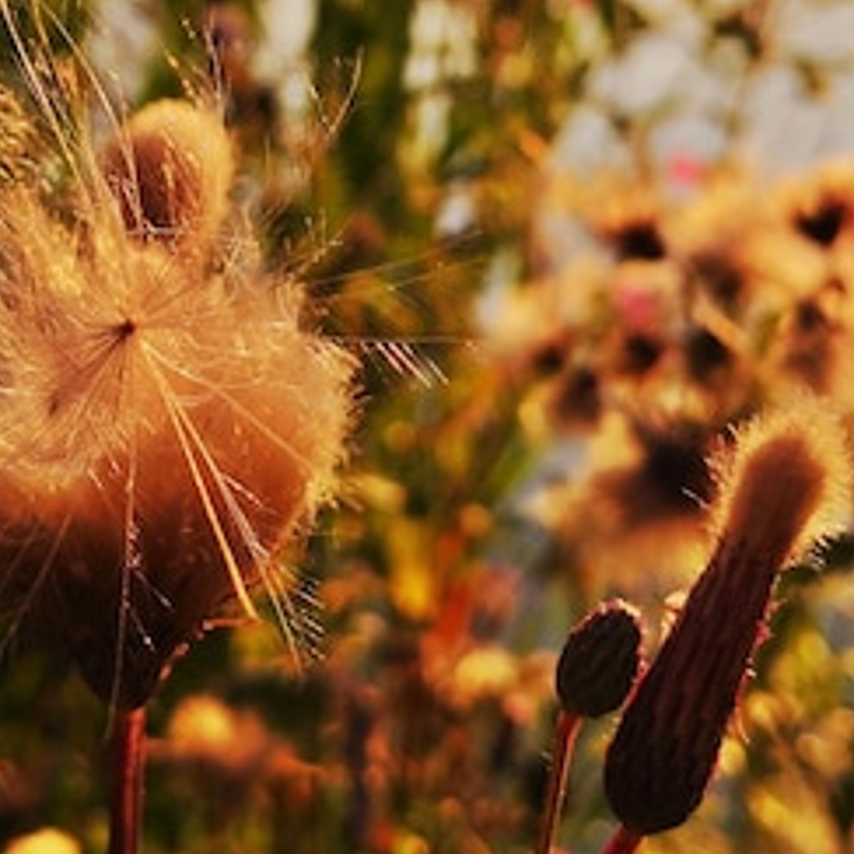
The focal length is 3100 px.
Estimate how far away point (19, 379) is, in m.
0.162
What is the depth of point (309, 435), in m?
0.154
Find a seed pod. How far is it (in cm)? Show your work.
Location: (722, 621)
Endpoints: (631, 831), (820, 407)
Span in pixels = √((820 − 631)² + (831 − 407)²) = 464 px
Real span ≈ 2.2 cm
Distance = focal length × real span ÷ span in pixels = 3100 × 2.2 ÷ 464 = 14.7 cm
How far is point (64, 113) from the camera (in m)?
0.170
